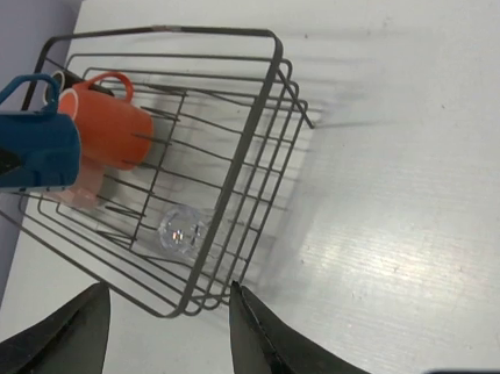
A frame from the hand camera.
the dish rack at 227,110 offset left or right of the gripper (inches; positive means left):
-2.0
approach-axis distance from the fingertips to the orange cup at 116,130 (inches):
14.1
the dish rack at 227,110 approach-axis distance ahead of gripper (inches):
14.5
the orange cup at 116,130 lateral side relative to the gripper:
left
